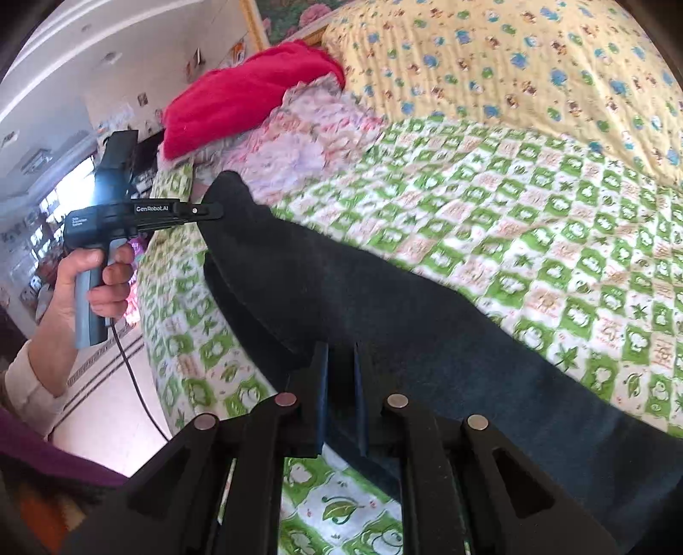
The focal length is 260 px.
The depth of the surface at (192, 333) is 0.246 metres.
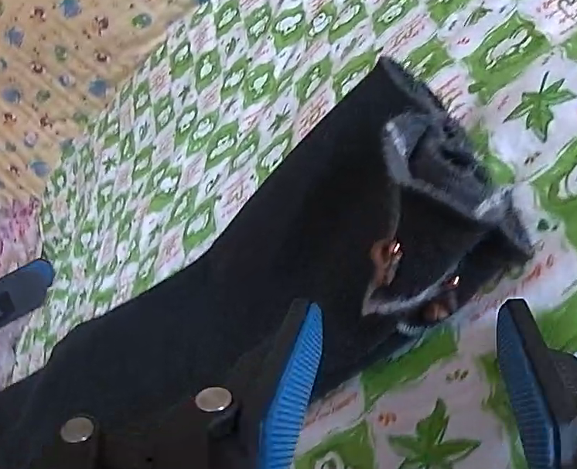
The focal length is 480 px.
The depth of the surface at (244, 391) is 0.087 metres.
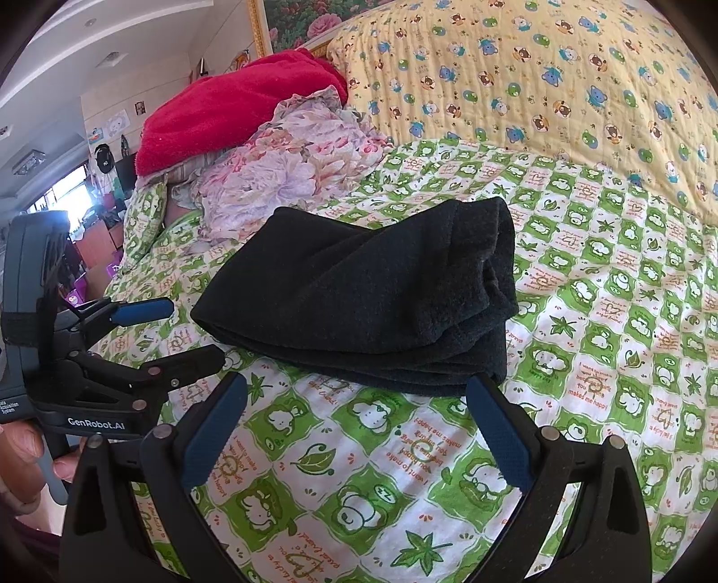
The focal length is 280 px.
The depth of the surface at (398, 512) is 0.113 metres.
